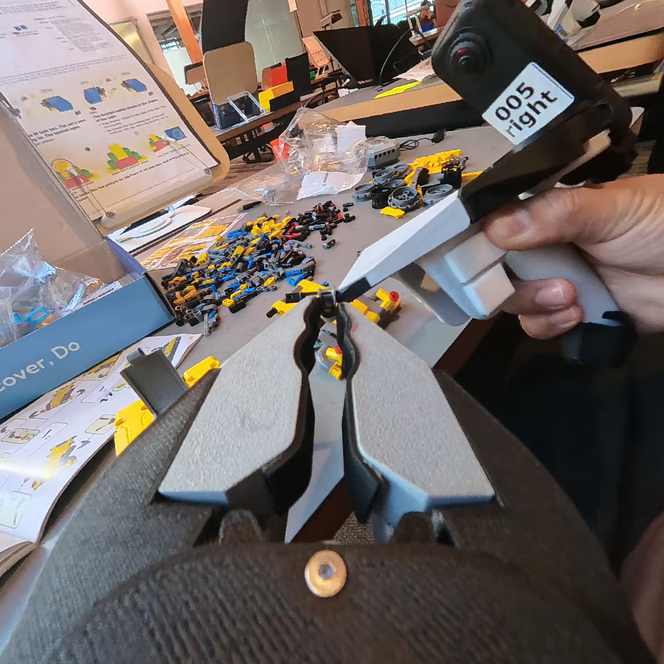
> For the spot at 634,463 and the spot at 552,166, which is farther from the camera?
The spot at 634,463
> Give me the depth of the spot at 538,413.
26.7 cm
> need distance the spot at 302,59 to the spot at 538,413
502.6 cm
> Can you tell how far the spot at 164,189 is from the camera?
58.8 cm
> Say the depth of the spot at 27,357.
28.8 cm
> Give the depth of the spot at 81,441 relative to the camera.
23.3 cm
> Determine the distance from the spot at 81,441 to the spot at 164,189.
49.2 cm
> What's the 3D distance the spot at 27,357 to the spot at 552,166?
39.0 cm
